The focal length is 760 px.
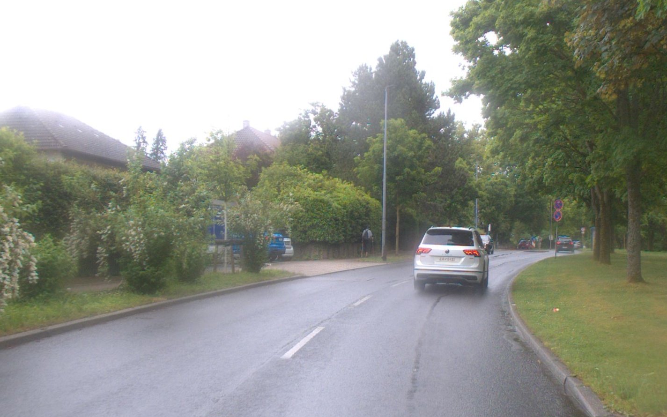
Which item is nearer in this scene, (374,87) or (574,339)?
(574,339)

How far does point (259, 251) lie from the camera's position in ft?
75.3

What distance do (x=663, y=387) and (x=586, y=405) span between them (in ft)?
2.70

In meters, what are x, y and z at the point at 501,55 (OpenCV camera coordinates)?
(4.32, -3.74, 19.28)

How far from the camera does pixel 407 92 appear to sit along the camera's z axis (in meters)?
50.4

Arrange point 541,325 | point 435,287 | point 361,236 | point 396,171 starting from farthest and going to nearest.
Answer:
point 361,236 → point 396,171 → point 435,287 → point 541,325

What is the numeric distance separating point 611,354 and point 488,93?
9.70 meters

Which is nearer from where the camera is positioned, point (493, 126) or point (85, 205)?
point (85, 205)

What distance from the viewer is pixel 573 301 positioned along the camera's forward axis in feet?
48.9

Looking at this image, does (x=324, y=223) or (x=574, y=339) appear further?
(x=324, y=223)

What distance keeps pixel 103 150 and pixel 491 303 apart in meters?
35.0

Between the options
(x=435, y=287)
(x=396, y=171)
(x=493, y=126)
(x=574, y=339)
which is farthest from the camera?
(x=396, y=171)

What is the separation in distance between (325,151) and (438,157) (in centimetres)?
847

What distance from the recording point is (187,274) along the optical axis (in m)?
19.0

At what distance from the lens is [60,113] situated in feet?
164

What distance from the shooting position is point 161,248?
52.4 feet

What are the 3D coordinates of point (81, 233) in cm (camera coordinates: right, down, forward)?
(-509, 48, 1566)

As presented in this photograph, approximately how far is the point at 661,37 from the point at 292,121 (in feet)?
162

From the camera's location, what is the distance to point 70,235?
1564 cm

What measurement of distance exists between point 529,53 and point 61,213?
1105 cm

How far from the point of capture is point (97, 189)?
1593 cm

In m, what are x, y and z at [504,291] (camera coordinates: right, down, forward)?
(4.70, 2.18, 20.51)

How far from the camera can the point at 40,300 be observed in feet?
43.5
